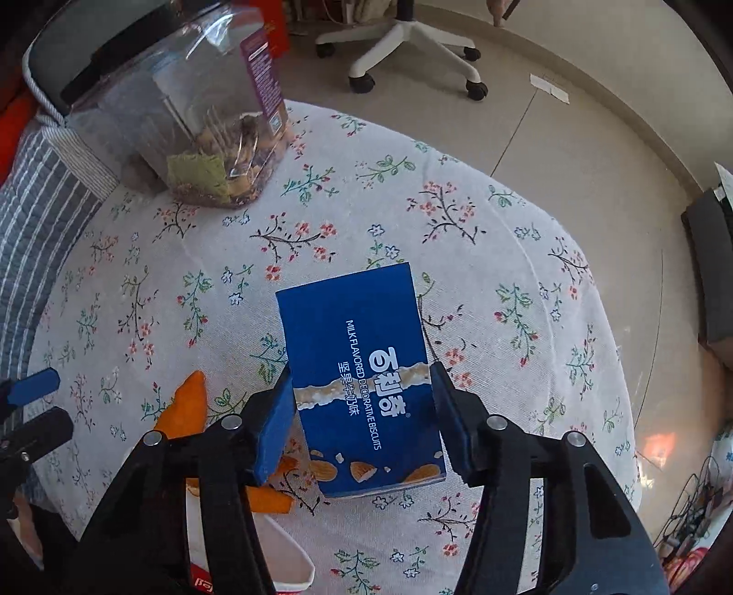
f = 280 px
Question: Find a blue box and give the pixel.
Answer: (362, 366)

